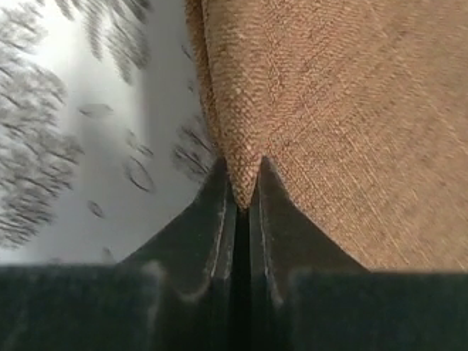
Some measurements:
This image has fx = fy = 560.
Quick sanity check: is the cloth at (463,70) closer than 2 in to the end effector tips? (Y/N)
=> N
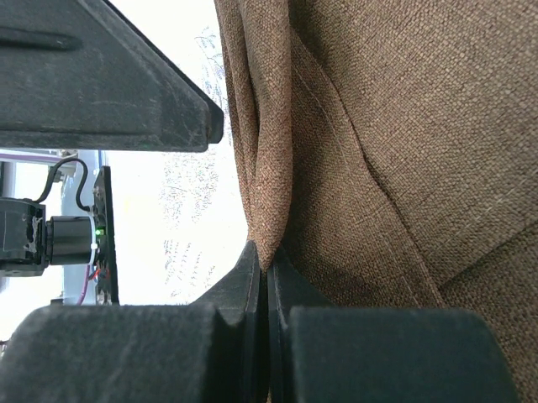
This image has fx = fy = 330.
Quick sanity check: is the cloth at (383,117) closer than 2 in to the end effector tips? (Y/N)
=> N
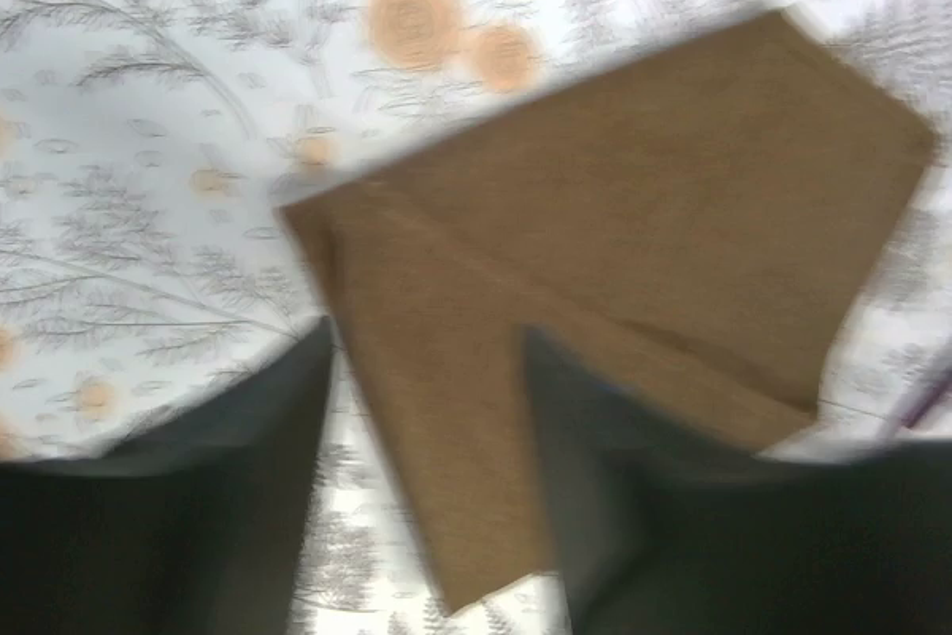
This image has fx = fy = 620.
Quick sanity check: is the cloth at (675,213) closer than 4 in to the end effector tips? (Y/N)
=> N
